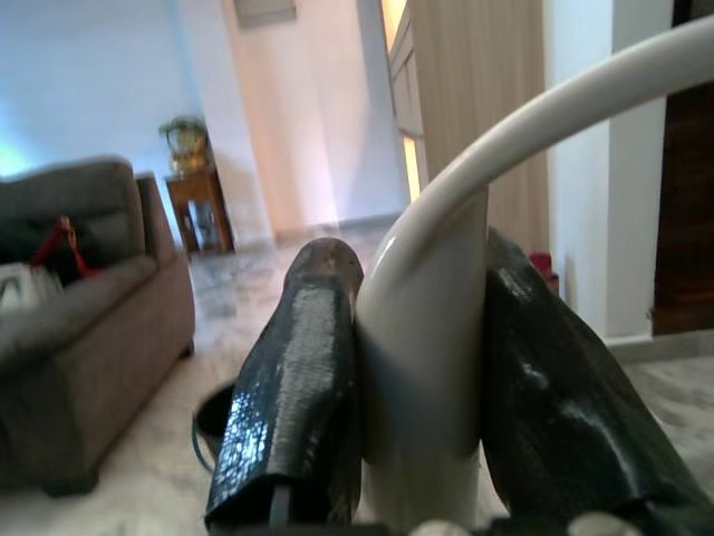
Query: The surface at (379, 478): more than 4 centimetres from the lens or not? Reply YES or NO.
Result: YES
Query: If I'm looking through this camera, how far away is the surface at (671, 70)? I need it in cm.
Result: 8.5
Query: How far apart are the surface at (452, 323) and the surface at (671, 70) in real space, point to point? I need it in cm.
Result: 6.7
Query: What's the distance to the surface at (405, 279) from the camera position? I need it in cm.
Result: 6.4
